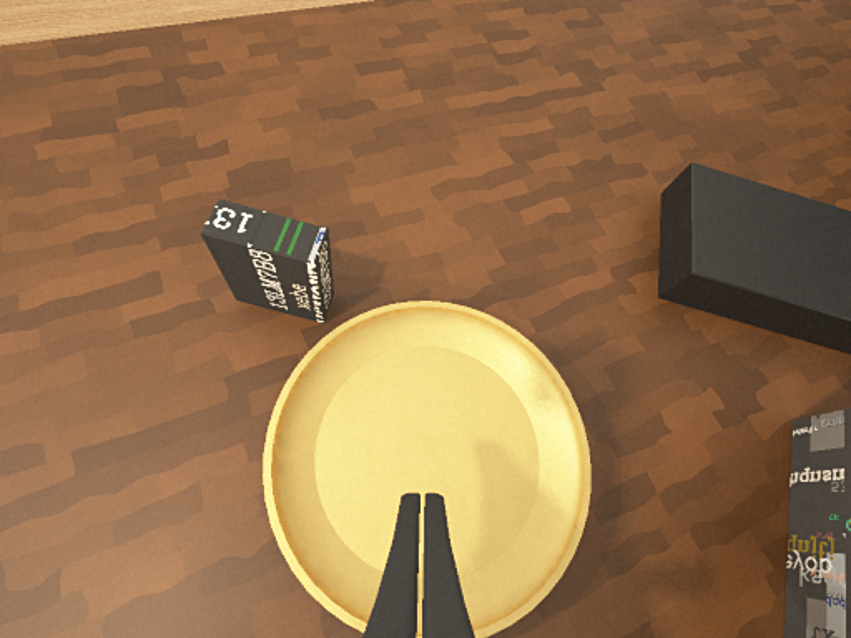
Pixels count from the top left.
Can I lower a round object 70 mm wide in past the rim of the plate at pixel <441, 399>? Yep
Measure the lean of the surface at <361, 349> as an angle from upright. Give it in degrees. 67
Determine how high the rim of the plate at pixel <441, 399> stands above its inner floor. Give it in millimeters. 11
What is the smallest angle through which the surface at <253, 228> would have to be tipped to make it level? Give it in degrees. 0
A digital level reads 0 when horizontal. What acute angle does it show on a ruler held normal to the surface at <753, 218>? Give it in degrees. 90
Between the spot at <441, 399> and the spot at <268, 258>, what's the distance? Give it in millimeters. 98
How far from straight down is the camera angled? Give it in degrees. 24
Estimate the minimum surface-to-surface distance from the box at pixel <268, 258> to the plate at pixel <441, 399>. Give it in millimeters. 10
